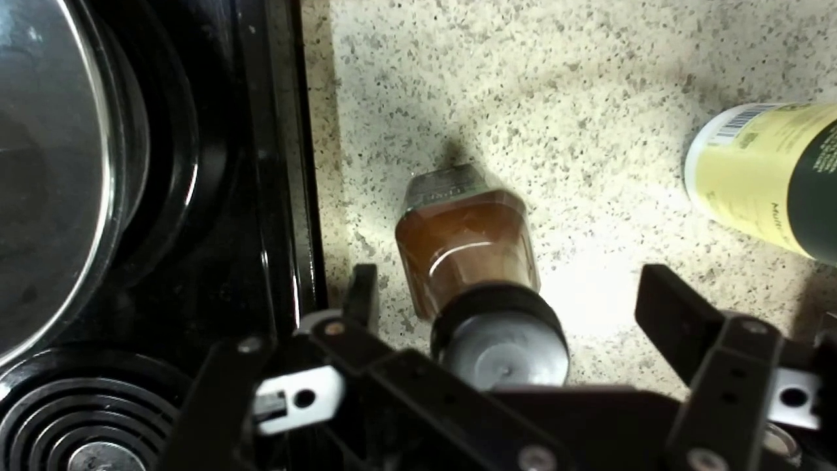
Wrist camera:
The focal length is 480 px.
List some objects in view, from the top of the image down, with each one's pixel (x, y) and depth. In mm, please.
1. yellow cleaning wipes canister: [766, 171]; 255 mm
2. black electric stove: [158, 199]; 282 mm
3. brown spice jar: [447, 248]; 199 mm

